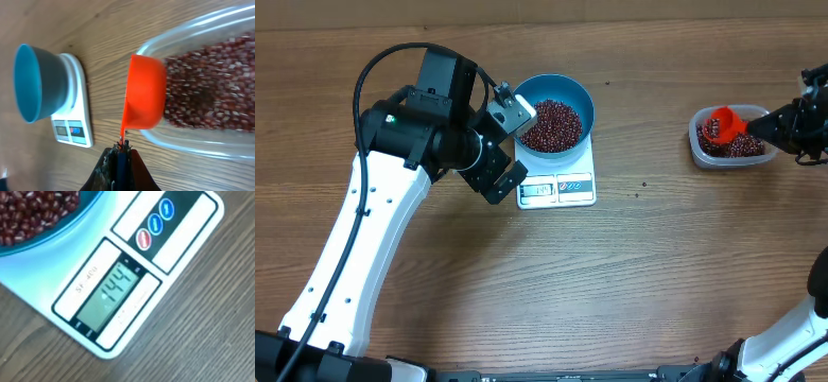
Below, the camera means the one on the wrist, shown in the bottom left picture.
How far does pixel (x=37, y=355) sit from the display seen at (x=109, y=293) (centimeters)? The distance is about 7.4 cm.
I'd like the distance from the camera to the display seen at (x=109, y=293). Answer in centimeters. It's about 30.0 cm away.
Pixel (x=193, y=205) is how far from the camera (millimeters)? 313 mm or so.
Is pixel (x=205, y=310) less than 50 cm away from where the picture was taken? Yes
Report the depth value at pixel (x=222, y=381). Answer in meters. About 0.319 m.
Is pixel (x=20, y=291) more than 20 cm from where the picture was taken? Yes
